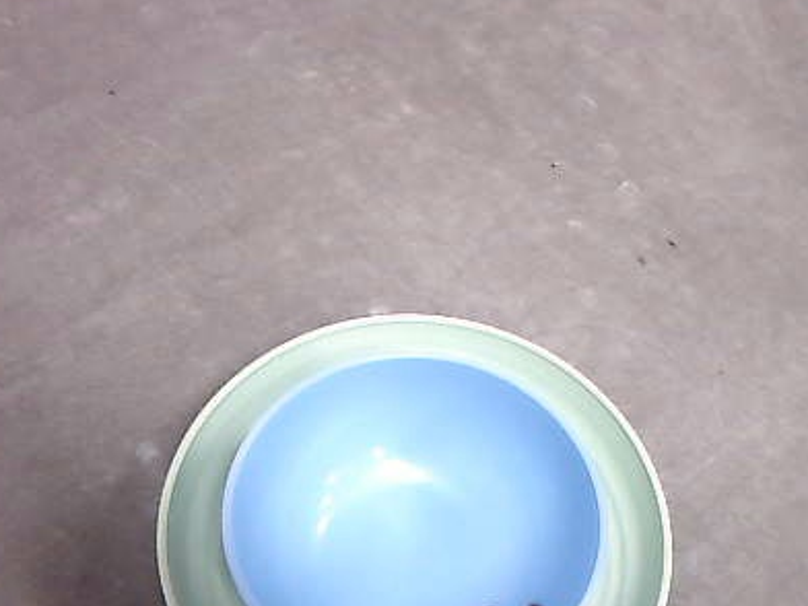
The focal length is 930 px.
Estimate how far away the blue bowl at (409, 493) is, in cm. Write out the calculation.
Physical size ≈ 14.3 cm
Opposite edges: (239, 593), (572, 440)
Size in the image = sqrt((572 - 239)^2 + (593 - 440)^2) = 366 px
Depth = focal length * physical size / size in the image = 930 * 14.3 / 366 = 36.3 cm
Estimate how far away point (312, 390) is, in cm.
37.0
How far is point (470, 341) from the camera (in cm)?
43.9
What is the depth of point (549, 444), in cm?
38.9
